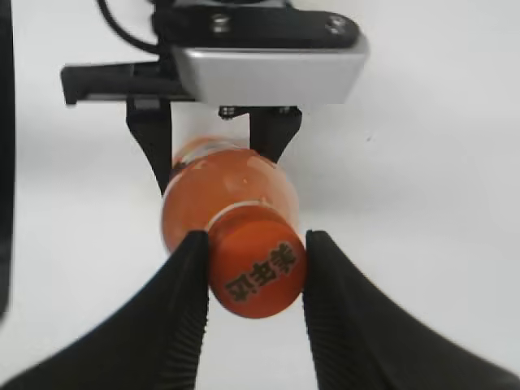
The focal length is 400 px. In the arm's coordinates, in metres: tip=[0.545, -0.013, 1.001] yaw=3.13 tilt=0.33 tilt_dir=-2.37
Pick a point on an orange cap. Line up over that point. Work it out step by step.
Orange cap: pixel (257, 270)
Spot straight below the gripper: (258, 263)
Error right in the image ~ -0.003 m
Error up in the image ~ 0.003 m
Image right, in the arm's axes = (cos(yaw), sin(yaw)) = (cos(3.13), sin(3.13)) = (-1.000, 0.012)
Image up, in the arm's axes = (-sin(yaw), cos(yaw)) = (-0.012, -1.000)
Move = error right * image right + error up * image up = -0.003 * (-1.000, 0.012) + 0.003 * (-0.012, -1.000) = (0.003, -0.003) m
Target = tip + move = (0.545, -0.013) + (0.003, -0.003) = (0.548, -0.016) m
Distance to move = sqrt(0.003**2 + (-0.003)**2) = 0.004 m
Already lined up (within 0.02 m)? 0.004 < 0.02, so yes
